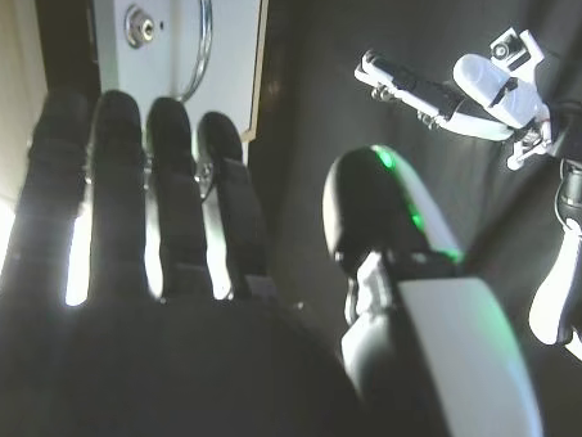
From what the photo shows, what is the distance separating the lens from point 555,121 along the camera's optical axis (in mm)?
480

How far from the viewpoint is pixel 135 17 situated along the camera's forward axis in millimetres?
222

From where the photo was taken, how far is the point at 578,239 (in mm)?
559

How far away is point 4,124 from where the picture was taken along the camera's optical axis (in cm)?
23.4

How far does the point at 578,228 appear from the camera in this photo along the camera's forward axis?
553 mm

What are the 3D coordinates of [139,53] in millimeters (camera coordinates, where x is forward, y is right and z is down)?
(232, -87, -95)

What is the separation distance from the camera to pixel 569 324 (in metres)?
0.597

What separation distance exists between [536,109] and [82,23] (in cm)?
44.7

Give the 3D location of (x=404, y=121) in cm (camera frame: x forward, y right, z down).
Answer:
(92.1, 24.2, -20.8)

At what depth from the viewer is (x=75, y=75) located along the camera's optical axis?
215 millimetres

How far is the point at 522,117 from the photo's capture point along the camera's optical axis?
0.445m

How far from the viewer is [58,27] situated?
204mm

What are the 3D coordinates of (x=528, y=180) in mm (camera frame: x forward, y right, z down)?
(903, 501, -79)
